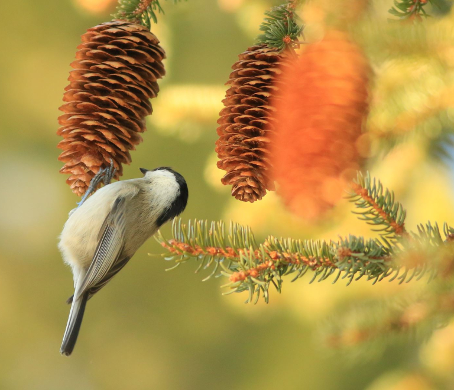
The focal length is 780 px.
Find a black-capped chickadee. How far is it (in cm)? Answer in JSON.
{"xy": [115, 234], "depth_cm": 44.7}
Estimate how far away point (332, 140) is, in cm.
27.7
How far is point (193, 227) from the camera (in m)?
0.29
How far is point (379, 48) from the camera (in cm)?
24.3
